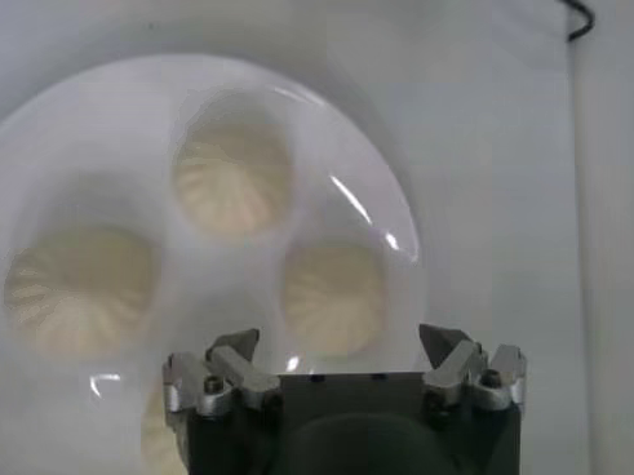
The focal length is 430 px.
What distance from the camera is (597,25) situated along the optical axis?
17.02 inches

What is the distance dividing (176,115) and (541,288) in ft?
1.146

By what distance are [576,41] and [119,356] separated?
506 mm

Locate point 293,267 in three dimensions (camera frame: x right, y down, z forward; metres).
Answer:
(-0.017, 0.023, 0.323)

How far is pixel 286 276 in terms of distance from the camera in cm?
32.1

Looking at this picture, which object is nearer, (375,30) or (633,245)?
(375,30)

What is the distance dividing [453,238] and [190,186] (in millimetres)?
223

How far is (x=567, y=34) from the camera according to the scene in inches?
16.78

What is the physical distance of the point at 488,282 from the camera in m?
0.376

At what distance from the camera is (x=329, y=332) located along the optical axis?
1.068ft

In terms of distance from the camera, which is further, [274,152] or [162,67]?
[274,152]

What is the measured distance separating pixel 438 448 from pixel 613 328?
15.11 inches

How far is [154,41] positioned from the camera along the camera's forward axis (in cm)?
31.6

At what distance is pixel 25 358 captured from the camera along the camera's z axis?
26.4 centimetres

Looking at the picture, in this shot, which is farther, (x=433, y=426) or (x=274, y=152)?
(x=274, y=152)

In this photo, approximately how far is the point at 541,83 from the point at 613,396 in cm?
31.8

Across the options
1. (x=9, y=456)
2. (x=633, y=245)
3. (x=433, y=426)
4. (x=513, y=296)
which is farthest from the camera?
(x=633, y=245)

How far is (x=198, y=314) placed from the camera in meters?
0.302

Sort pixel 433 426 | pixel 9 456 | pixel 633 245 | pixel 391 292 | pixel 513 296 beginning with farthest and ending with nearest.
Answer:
pixel 633 245
pixel 513 296
pixel 391 292
pixel 9 456
pixel 433 426

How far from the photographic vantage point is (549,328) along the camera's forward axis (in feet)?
1.278

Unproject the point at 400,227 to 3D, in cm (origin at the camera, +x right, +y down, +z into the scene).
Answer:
(6.7, -0.8, 33.5)

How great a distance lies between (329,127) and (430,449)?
249 millimetres

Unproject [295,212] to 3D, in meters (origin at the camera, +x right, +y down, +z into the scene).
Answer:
(-0.016, -0.019, 0.326)
